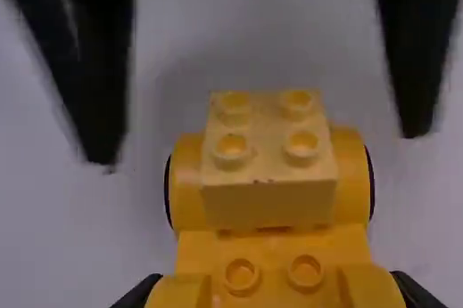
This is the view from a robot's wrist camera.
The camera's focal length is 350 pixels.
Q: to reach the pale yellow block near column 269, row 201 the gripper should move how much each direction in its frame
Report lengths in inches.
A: 0.1 to the left, then 1.1 up, then 0.1 forward
